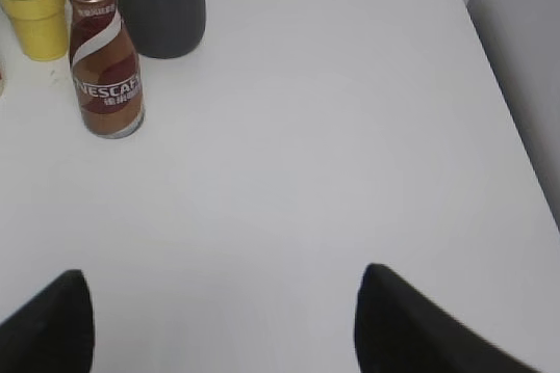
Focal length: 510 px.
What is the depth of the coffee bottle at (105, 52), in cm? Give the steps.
True span ≈ 4.9 cm
Endpoints: (70, 57), (134, 49)
Apparent span = √((134 − 70)² + (57 − 49)²) = 64 px
Distance from the camera = focal length × true span ÷ apparent span = 510 × 4.9 ÷ 64 = 39.0 cm
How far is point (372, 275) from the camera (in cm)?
11.2
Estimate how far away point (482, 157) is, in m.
0.47
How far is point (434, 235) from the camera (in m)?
0.41
